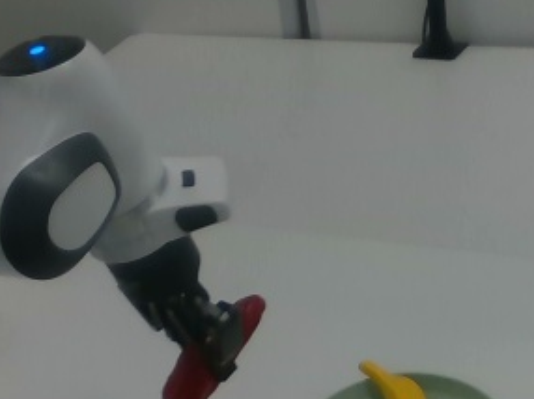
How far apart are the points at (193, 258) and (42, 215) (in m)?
0.196
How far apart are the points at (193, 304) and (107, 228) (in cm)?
11.4
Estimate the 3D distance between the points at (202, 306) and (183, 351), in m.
0.102
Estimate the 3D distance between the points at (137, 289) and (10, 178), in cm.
19.2
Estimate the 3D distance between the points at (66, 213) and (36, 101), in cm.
8.1
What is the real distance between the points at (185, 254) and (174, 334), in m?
0.119
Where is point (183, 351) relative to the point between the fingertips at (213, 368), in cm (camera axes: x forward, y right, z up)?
-0.8, -2.7, 1.6
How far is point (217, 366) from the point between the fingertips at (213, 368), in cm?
3.4
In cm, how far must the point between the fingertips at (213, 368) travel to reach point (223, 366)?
4.1
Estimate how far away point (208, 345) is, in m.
0.994
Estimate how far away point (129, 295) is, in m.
0.944
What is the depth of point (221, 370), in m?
1.022
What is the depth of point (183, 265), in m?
0.934
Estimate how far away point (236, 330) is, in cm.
97.1
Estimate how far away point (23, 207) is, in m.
0.767
